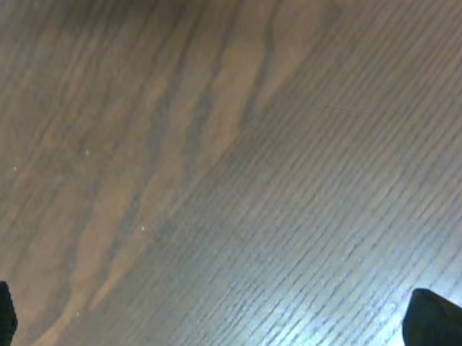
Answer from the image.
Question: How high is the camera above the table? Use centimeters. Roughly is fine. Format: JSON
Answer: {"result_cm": 22}

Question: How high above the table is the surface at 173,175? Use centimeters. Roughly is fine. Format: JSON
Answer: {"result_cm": 0}

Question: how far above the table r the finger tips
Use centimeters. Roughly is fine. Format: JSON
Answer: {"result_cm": 13}

